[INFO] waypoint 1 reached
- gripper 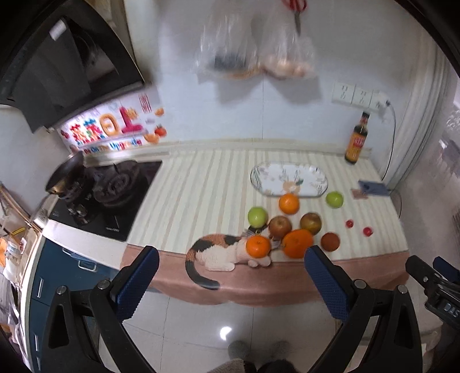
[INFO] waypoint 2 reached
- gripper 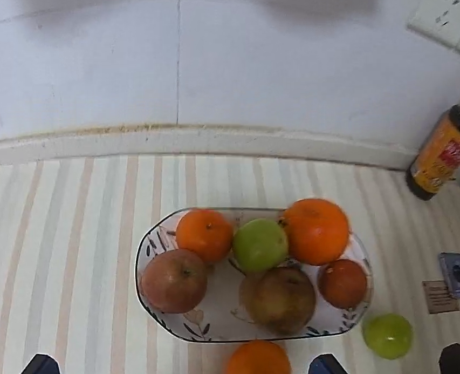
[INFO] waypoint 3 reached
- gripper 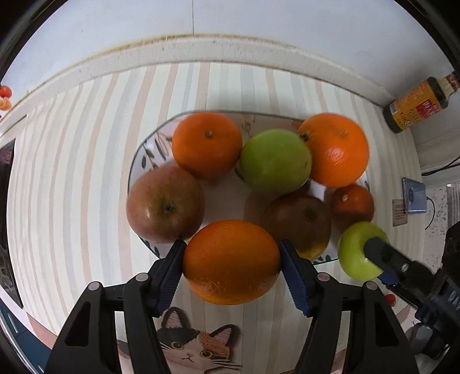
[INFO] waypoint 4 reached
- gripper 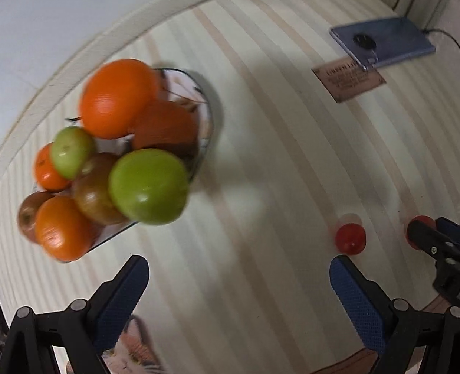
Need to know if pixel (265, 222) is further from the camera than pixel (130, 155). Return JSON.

{"result": true}

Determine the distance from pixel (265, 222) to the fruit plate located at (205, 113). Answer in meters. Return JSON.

{"result_m": 0.109}

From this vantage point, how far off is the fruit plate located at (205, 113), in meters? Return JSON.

{"result_m": 0.193}

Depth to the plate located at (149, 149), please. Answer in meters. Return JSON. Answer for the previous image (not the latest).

{"result_m": 0.158}

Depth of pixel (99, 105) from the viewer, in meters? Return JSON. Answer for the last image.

{"result_m": 0.165}

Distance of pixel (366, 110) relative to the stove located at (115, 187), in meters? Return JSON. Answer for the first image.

{"result_m": 1.108}

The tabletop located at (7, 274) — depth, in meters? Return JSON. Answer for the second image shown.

{"result_m": 0.329}

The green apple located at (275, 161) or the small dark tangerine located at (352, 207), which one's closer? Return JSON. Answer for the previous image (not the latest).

{"result": "green apple"}

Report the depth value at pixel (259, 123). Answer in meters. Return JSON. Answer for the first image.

{"result_m": 0.655}

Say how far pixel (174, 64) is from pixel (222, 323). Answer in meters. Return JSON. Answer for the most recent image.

{"result_m": 0.290}

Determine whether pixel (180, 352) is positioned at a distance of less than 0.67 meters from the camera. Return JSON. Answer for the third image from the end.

{"result": true}

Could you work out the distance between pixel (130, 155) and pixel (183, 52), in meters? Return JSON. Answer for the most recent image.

{"result_m": 0.175}

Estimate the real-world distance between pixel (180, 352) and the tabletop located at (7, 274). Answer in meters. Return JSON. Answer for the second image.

{"result_m": 0.236}

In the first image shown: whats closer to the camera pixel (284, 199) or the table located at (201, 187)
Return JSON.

{"result": "pixel (284, 199)"}

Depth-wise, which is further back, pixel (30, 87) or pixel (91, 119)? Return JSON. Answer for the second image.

{"result": "pixel (91, 119)"}

